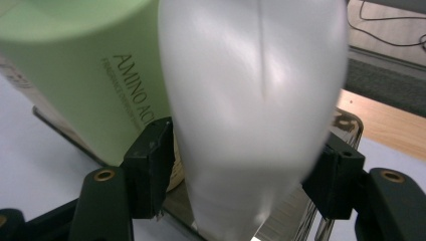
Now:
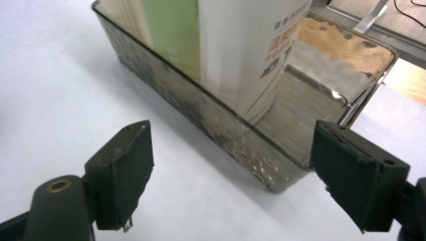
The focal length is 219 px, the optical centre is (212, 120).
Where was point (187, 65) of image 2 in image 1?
hidden
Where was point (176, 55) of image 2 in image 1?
hidden
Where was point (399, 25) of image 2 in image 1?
[355, 39]
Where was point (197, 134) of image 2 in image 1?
[169, 230]
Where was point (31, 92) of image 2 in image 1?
out of view
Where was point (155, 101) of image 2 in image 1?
hidden
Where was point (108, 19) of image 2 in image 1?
[50, 125]
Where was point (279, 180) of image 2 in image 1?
out of view
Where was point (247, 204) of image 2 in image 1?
out of view
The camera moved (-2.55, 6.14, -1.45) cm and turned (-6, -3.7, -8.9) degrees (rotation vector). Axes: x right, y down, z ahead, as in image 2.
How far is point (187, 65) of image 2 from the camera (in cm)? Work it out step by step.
Same point in image 1: hidden, so can't triangulate
Depth: about 18.9 cm
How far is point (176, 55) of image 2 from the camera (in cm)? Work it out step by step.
Same point in image 1: hidden, so can't triangulate
Depth: about 18.4 cm
